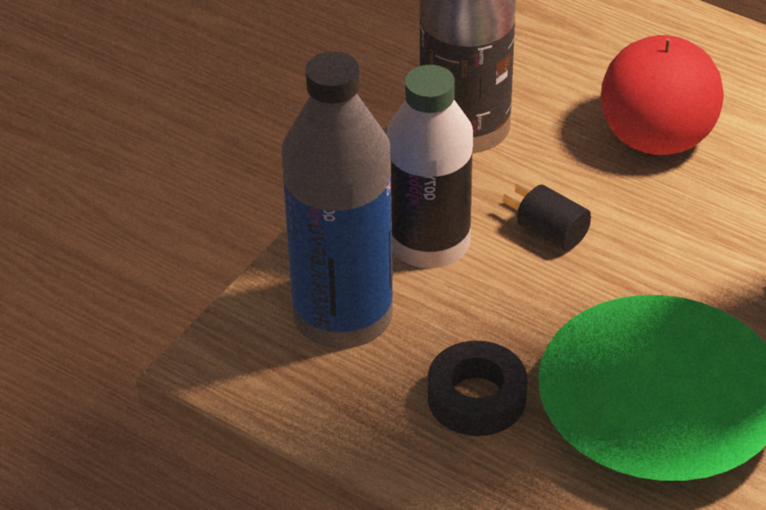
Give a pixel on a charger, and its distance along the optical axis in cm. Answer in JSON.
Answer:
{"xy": [550, 216], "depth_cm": 125.7}

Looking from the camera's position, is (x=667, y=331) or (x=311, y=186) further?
(x=667, y=331)

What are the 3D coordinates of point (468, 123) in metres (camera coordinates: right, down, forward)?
(0.053, -0.082, 1.211)

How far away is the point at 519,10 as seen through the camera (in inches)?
57.00

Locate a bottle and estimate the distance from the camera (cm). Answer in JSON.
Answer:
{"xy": [338, 209], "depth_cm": 112.8}

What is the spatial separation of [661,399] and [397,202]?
0.207m

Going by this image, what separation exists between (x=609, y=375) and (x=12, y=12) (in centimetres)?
196.4

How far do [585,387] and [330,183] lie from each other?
0.673 feet

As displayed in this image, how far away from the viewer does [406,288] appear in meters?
1.249

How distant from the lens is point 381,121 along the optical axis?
9.117 feet

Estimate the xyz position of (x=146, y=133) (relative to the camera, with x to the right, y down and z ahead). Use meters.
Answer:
(-0.336, -0.173, 2.769)

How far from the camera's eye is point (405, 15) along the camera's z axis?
9.674 ft

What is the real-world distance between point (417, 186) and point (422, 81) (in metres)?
0.069

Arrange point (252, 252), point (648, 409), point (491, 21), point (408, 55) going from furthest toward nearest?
point (408, 55) > point (252, 252) > point (491, 21) > point (648, 409)

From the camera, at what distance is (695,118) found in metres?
1.288

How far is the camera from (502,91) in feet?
4.302

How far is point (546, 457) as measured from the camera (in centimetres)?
115.0

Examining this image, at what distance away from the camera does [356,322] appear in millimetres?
1198

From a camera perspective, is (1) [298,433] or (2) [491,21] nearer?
(1) [298,433]
